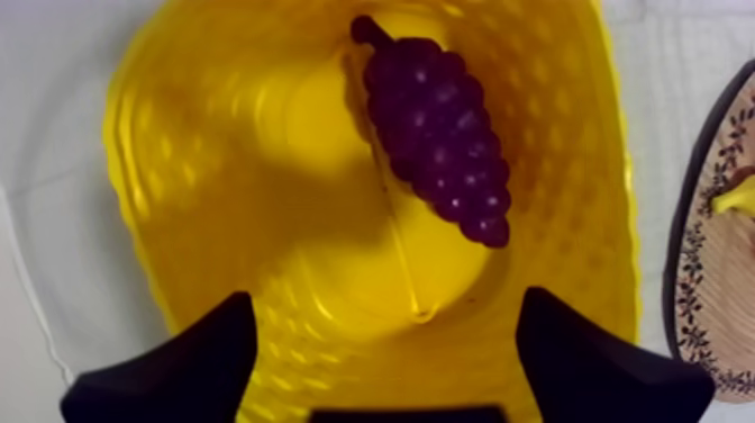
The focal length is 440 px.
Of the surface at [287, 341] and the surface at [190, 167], the surface at [190, 167] is higher.
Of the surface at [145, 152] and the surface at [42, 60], the surface at [42, 60] is lower.
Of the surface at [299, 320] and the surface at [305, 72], the surface at [305, 72] is lower.
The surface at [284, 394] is 3.0 inches above the tabletop.
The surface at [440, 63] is 2.1 inches above the tabletop.
